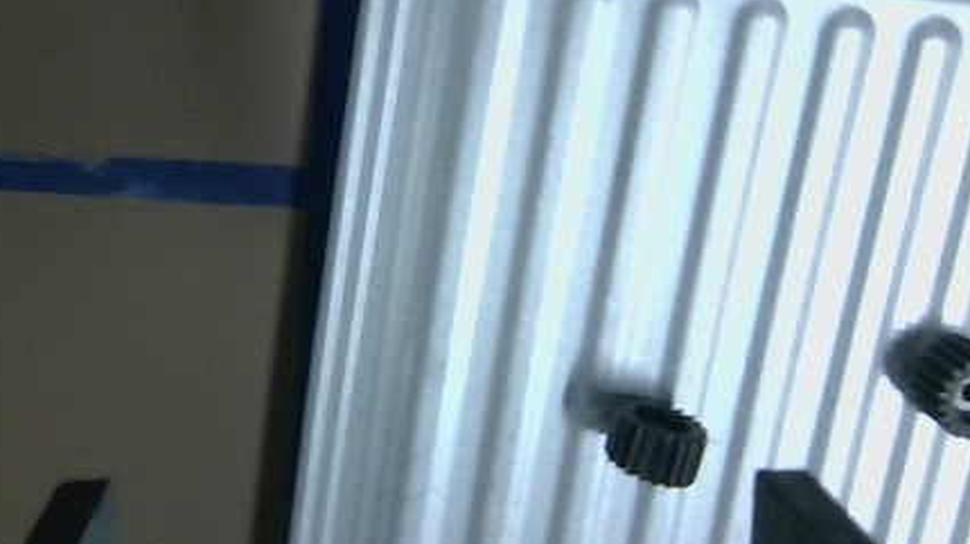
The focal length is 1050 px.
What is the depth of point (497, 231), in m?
0.242
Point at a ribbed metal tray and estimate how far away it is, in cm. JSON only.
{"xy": [698, 127], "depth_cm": 23.8}
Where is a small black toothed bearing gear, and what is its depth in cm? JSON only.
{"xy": [653, 439], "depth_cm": 23.0}
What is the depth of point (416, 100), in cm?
23.5
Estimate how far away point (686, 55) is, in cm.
23.5
